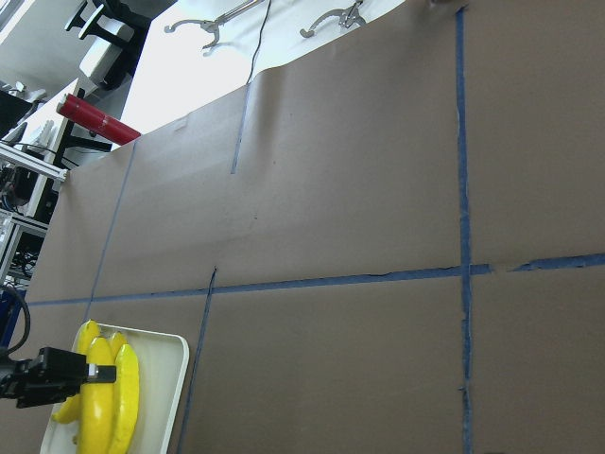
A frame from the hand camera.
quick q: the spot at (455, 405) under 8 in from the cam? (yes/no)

no

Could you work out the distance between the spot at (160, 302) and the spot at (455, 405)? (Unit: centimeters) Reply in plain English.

The segment joining the spot at (160, 302) and the spot at (455, 405) has a length of 53.1 cm.

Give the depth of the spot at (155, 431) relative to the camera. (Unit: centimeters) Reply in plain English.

The spot at (155, 431) lies at roughly 64.4 cm from the camera.

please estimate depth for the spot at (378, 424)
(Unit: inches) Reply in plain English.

The estimated depth of the spot at (378, 424) from the camera is 17.1 in.

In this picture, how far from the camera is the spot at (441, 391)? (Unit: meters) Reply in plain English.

The spot at (441, 391) is at a depth of 0.407 m.

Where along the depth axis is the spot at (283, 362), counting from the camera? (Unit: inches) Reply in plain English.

The camera is separated from the spot at (283, 362) by 21.2 in.

